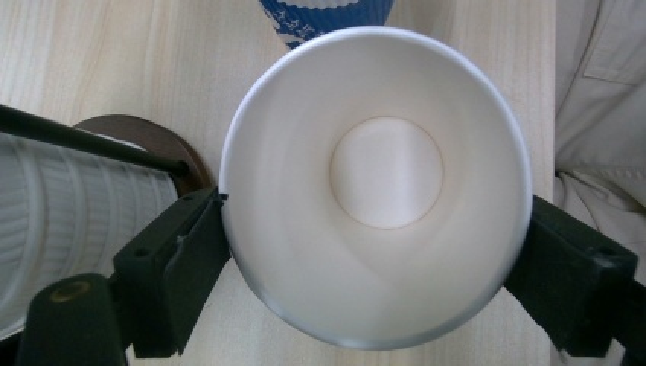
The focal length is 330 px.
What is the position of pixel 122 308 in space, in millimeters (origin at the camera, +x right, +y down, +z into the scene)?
(-37, 23, 61)

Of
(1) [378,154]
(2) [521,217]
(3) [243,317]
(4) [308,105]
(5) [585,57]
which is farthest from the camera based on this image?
(5) [585,57]

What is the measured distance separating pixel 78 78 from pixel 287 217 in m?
0.18

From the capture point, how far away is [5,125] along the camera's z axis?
0.08 m

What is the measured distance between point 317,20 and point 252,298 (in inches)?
5.46

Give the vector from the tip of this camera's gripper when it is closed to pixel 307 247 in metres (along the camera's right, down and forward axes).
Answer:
(-0.014, 0.012, -0.015)

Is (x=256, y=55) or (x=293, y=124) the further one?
(x=256, y=55)

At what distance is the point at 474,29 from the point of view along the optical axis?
0.18 metres

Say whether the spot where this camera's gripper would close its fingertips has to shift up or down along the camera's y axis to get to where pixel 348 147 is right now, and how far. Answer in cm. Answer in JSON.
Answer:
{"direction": "up", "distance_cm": 2.1}

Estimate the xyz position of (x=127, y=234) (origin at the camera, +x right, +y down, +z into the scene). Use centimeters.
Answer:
(-7.6, 2.0, 12.7)

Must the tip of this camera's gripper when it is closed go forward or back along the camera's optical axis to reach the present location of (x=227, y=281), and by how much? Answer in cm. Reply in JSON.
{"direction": "forward", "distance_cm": 6.5}

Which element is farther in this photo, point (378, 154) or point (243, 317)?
point (243, 317)

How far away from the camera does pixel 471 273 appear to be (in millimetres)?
82

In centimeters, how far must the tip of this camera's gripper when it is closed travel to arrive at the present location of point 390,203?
1.9

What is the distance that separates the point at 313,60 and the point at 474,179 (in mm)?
54

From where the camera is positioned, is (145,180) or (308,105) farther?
(145,180)

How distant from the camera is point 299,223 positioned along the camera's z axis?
0.10m

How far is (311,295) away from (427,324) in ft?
0.10

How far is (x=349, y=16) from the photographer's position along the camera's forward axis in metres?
0.12

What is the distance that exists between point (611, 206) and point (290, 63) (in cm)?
29.3

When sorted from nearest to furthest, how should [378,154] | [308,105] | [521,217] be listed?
[521,217], [308,105], [378,154]

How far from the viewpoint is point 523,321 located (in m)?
0.17

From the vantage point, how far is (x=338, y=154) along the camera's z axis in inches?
4.93

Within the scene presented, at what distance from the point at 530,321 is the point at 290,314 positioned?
14.8cm

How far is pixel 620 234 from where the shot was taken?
0.24m

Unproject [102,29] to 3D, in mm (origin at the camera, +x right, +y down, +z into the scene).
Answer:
(-131, -91, 195)

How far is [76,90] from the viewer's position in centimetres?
19.3
